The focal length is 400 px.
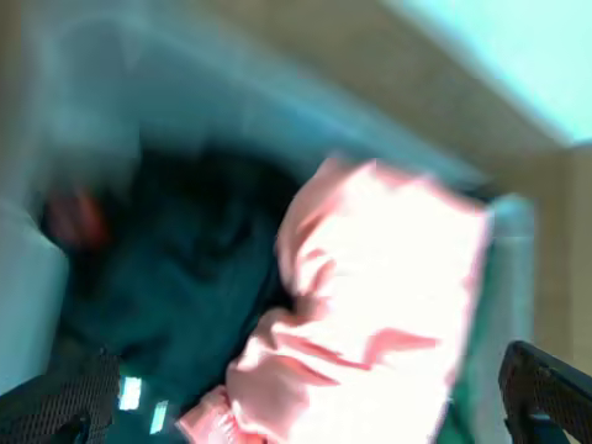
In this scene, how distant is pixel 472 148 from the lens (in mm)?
615

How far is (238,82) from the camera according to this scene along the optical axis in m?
0.350

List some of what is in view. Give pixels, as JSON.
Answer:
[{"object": "pink garment", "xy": [385, 290]}]

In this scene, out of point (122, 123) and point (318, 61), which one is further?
point (318, 61)

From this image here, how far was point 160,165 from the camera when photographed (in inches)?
11.82

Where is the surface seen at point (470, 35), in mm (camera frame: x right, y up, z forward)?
(244, 261, 553)

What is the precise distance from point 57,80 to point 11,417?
255mm

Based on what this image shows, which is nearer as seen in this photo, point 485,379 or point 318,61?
point 485,379

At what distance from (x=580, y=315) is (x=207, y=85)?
33.56 inches

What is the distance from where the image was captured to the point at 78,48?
269mm

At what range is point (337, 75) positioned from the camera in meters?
0.431

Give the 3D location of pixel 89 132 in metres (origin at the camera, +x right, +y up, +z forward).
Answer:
(-0.139, 0.060, 0.270)

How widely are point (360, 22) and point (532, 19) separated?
0.782 ft

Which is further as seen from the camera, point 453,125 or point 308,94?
point 453,125

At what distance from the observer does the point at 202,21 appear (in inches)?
13.05

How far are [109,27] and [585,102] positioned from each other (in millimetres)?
790

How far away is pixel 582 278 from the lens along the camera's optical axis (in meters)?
0.803

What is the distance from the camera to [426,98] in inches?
21.28
